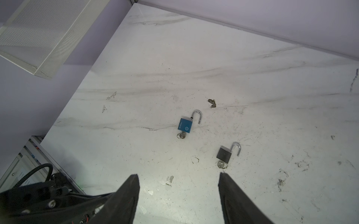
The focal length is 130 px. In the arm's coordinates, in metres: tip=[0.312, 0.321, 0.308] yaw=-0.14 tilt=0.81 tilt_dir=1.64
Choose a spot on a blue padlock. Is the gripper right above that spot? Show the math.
Blue padlock: at (185, 126)
Where the gripper would land: (197, 160)
Error right in the image ≈ -0.031 m
Error up in the image ≈ 0.092 m
Image right, in the arm's axes = (cos(yaw), sin(yaw)) = (cos(-0.14), sin(-0.14)) = (0.990, -0.140)
Image up, in the arm's axes = (-sin(yaw), cos(yaw)) = (0.140, 0.990)
Move = error right * image right + error up * image up = -0.031 * (0.990, -0.140) + 0.092 * (0.140, 0.990) = (-0.018, 0.095) m
Target = tip + move = (0.312, 0.321) + (-0.018, 0.095) = (0.294, 0.416) m
Distance to move = sqrt((-0.018)^2 + 0.095^2) = 0.097 m
Lined up (within 0.02 m)? 0.097 >= 0.02, so no
